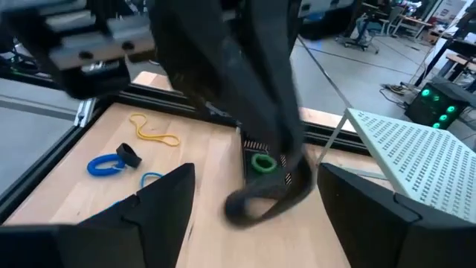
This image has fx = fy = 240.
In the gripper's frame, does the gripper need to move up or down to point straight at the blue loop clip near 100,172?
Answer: down
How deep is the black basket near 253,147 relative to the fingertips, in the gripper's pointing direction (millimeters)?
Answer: 396
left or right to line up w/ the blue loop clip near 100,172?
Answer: left
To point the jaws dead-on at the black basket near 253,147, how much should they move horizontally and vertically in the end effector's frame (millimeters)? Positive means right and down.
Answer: 26, 165
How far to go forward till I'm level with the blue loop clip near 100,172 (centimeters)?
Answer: 24.6
